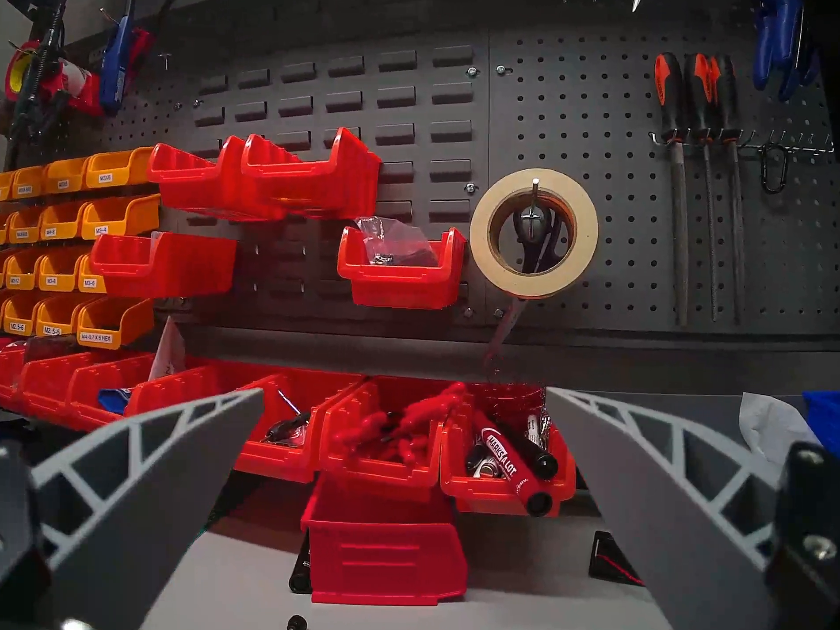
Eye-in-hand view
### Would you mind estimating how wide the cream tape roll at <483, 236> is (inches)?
I'd estimate 4.5 in.

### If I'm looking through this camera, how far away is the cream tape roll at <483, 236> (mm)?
The cream tape roll at <483, 236> sits about 404 mm away.

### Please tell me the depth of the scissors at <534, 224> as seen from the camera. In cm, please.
It's about 45.0 cm away.

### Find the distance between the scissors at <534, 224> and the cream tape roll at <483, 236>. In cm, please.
roughly 8.0 cm

